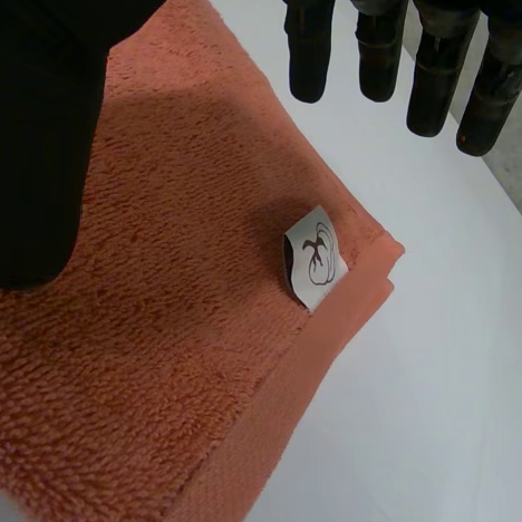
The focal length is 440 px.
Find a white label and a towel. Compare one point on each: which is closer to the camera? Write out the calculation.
White label: pixel (312, 259), depth ≈ 17.9 cm
Towel: pixel (141, 326), depth ≈ 11.8 cm
Depths: 11.8 < 17.9
Closer: towel
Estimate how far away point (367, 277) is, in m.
0.211
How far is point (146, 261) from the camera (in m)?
0.130
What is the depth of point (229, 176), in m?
0.176
